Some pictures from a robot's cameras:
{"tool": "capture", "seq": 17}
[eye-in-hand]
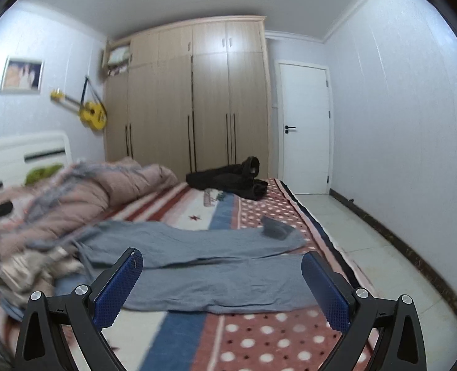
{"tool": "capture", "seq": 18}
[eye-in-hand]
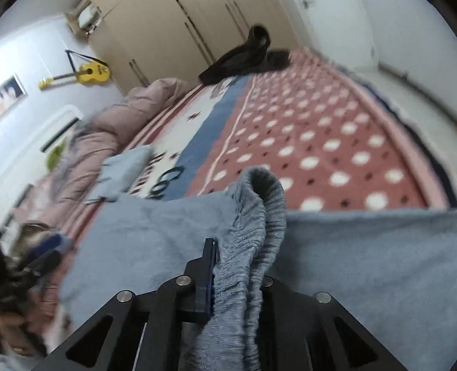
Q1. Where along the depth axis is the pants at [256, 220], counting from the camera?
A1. About 0.3 feet

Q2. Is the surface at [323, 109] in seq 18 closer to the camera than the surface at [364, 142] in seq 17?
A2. Yes

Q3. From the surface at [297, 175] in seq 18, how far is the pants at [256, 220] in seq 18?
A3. About 0.4 feet

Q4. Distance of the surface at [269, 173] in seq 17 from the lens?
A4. About 7.2 feet

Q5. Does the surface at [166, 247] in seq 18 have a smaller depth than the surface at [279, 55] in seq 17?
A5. Yes

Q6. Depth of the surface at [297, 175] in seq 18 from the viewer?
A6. About 0.6 feet

